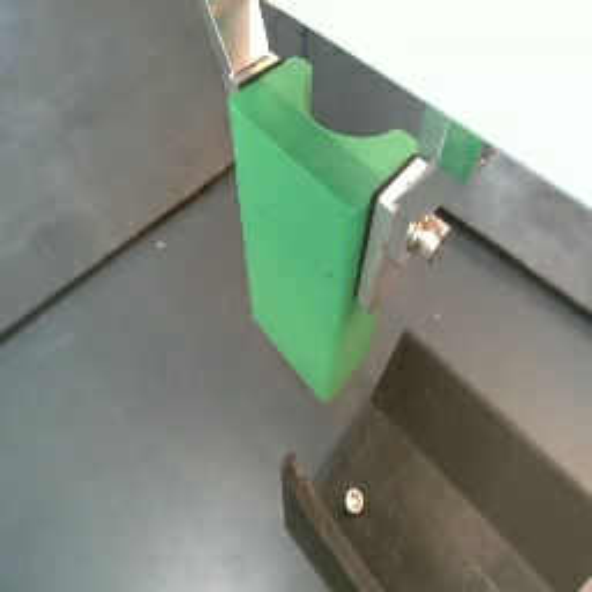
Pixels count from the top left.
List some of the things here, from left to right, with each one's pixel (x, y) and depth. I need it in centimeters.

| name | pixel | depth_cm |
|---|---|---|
| silver metal screw | [354, 498] | 19.6 |
| silver metal screw | [428, 234] | 11.0 |

